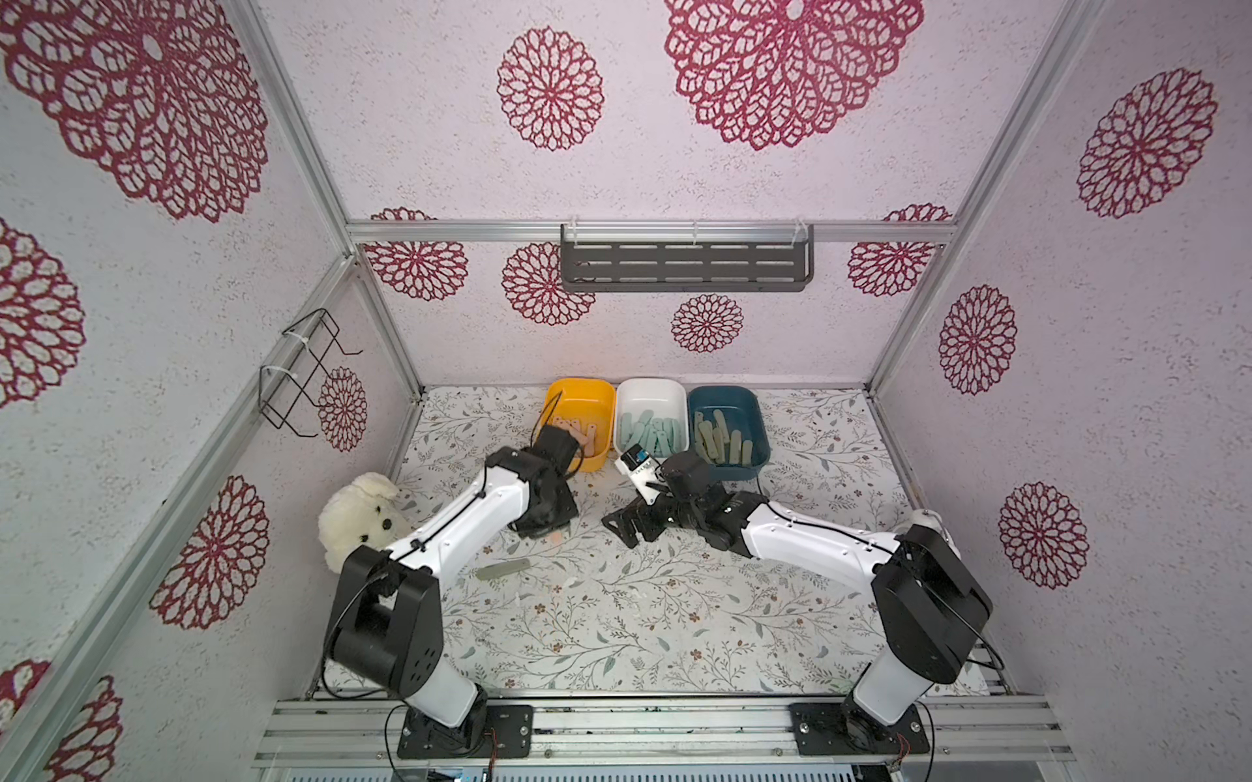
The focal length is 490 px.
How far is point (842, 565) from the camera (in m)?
0.520
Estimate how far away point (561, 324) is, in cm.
114.2
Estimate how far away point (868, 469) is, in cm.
108.0
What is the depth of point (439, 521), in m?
0.517
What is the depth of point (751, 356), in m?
1.222
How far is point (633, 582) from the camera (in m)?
0.914
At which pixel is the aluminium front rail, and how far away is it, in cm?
(383, 727), 70.9 cm
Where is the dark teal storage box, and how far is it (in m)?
(742, 406), 1.163 m
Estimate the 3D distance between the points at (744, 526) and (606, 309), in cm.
66.8
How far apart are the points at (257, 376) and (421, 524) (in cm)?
40.4
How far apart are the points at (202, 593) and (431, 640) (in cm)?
41.9
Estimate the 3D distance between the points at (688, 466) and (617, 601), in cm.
36.2
